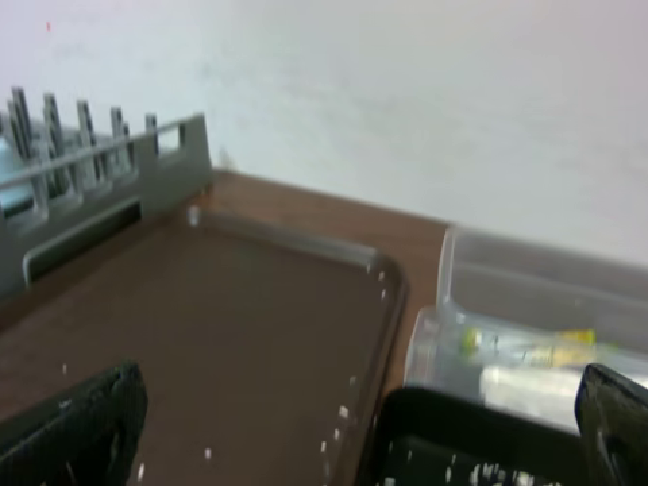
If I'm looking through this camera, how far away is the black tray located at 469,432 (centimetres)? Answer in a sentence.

The black tray located at 469,432 has a depth from the camera of 28.0 cm.

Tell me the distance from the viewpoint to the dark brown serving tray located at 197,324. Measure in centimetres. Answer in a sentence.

The distance between the camera and the dark brown serving tray located at 197,324 comes out to 37.5 cm.

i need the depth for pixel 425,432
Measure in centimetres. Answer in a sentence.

Measured from the camera, pixel 425,432 is 29.0 cm away.

